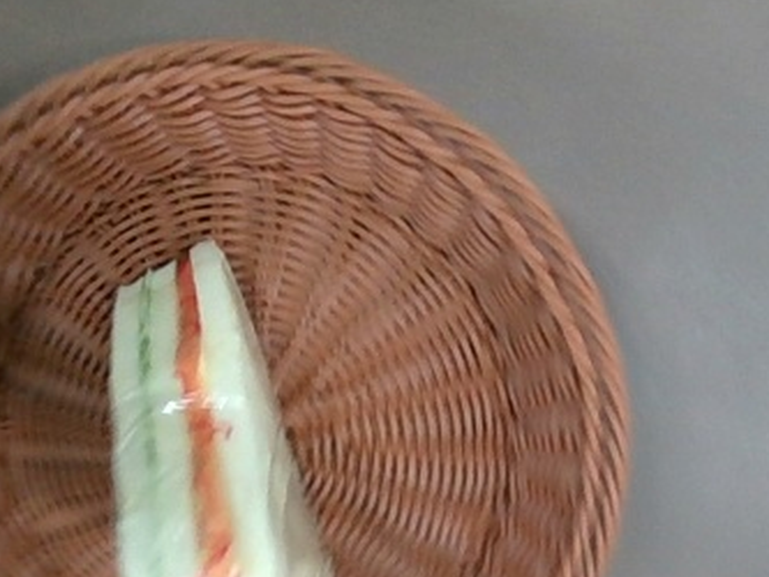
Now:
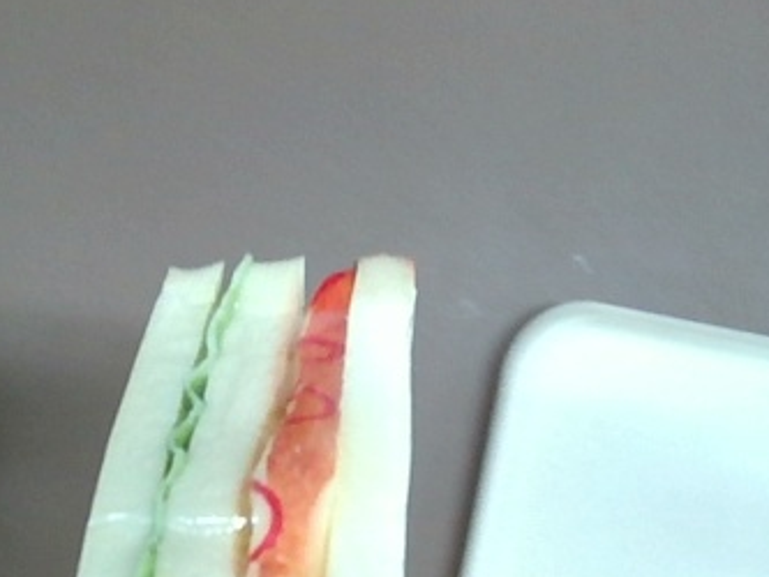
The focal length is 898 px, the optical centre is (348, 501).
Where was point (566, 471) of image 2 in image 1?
out of view
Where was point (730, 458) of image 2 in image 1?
out of view
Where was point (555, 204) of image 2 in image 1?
out of view
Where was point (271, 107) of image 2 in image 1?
out of view
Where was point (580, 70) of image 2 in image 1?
out of view
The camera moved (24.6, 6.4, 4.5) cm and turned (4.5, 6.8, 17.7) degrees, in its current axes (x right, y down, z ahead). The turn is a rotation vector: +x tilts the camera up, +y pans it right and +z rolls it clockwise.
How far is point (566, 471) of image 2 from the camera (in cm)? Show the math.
Match in image 1: out of view, so can't triangulate
Estimated depth ≈ 38.7 cm
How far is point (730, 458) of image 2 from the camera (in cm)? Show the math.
Match in image 1: out of view, so can't triangulate
Estimated depth ≈ 39.5 cm
